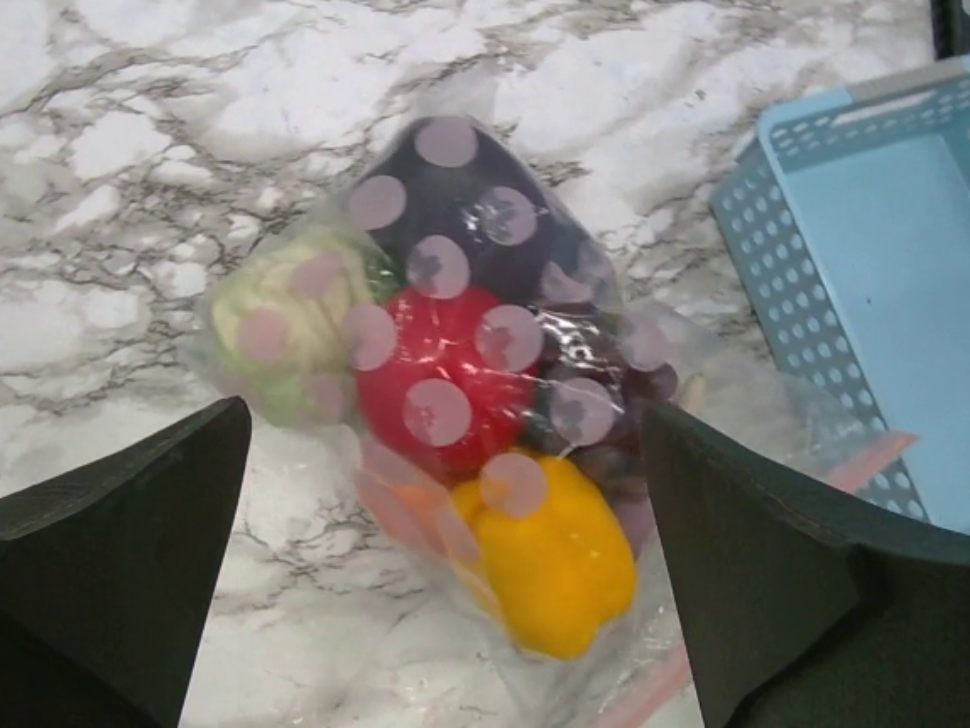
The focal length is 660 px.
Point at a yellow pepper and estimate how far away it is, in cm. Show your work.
Location: (556, 568)
Edge pixels: (479, 600), (607, 506)
Apparent span = sqrt((607 - 479)^2 + (600 - 506)^2) = 159 px
True span ≈ 6.8 cm
Distance = focal length * true span / apparent span = 660 * 6.8 / 159 = 28.2 cm
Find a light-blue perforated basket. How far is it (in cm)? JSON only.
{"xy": [861, 211], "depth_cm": 44.5}
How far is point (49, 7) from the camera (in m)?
0.415
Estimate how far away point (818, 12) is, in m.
0.484
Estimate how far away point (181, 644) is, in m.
0.114
